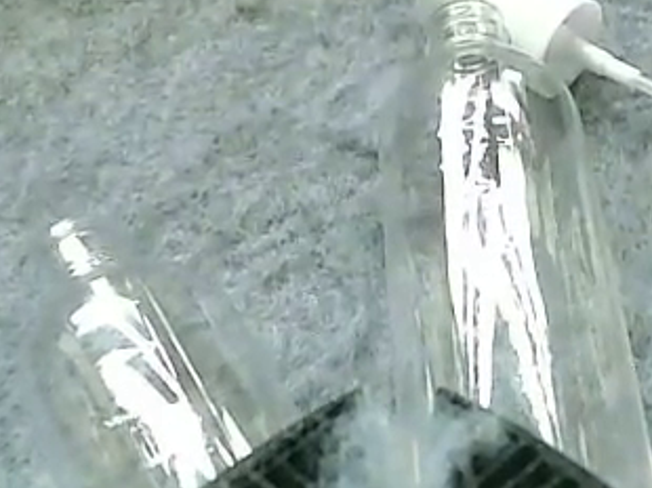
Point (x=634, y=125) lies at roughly 211 millimeters from the camera.
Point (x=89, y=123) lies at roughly 243 millimeters from the camera.
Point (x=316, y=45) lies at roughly 243 millimeters from the camera.
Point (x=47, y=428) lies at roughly 201 millimeters from the camera.
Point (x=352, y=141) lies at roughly 224 millimeters from the camera.
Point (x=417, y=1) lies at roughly 241 millimeters from the camera.
